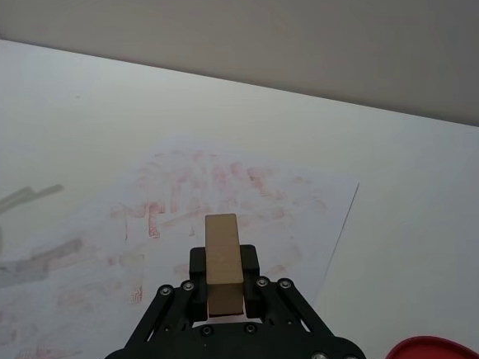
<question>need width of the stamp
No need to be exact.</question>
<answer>roughly 0.02 m</answer>
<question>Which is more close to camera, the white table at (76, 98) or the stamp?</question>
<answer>The stamp sits closer.</answer>
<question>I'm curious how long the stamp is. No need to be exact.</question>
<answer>0.05 m or so.</answer>
